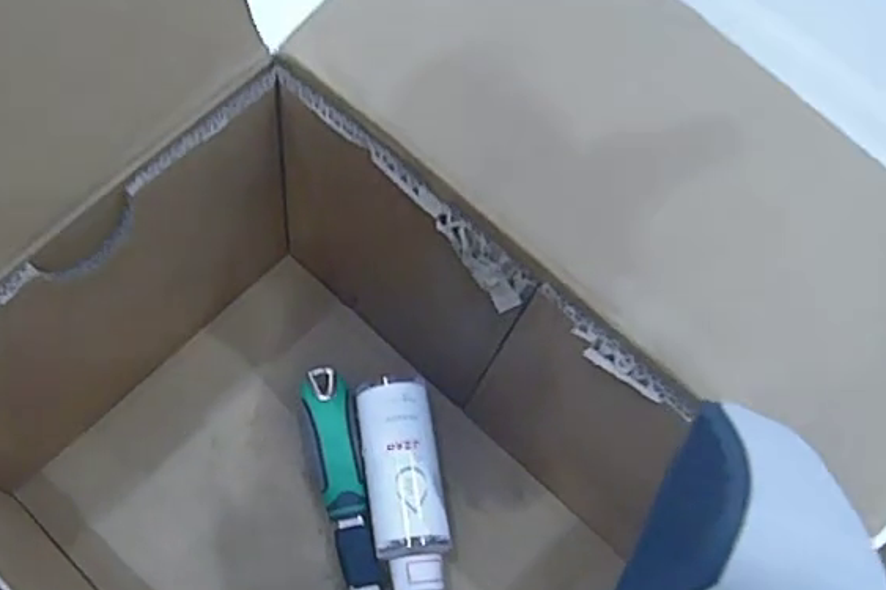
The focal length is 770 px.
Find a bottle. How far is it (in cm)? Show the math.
Position in the image: (394, 416)
Edge pixels: (370, 516), (445, 505)
Size in pixels = √((445 - 370)² + (516 - 505)²) = 76 px
Real size ≈ 3.7 cm
Distance from the camera = focal length · real size / size in pixels = 770 · 3.7 / 76 = 37.5 cm
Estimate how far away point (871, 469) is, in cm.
26.8
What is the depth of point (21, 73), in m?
0.271
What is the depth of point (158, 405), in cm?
43.6
